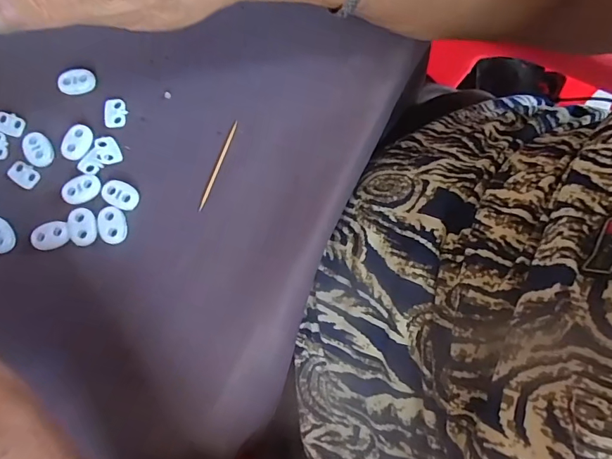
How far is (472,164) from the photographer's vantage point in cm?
24.9

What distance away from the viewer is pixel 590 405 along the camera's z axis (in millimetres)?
131

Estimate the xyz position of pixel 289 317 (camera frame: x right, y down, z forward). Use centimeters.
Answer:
(-1.0, 5.1, 24.9)

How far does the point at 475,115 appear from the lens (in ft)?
0.990

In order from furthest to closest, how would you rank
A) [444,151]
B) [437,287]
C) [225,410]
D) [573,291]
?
1. [444,151]
2. [225,410]
3. [437,287]
4. [573,291]

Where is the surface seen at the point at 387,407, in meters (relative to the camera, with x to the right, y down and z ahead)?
(0.044, 0.096, 0.231)

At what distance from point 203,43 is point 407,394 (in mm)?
241

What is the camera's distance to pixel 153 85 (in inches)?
10.78

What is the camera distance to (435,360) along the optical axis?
208mm

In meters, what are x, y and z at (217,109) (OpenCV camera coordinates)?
(-0.056, -0.076, 0.273)

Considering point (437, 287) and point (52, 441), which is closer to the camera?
point (52, 441)

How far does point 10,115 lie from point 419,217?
0.257m

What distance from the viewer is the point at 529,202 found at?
0.656 ft

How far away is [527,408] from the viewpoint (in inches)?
5.99

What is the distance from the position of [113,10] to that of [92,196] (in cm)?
10.6

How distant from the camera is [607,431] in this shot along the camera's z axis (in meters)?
0.125

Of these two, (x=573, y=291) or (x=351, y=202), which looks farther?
(x=351, y=202)

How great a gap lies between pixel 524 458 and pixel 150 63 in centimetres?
28.3

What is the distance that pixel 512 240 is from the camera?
7.80 inches

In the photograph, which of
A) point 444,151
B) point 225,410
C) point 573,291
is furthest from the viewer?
point 444,151

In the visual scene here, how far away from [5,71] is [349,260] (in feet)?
0.805

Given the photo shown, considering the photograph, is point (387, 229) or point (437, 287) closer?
point (437, 287)
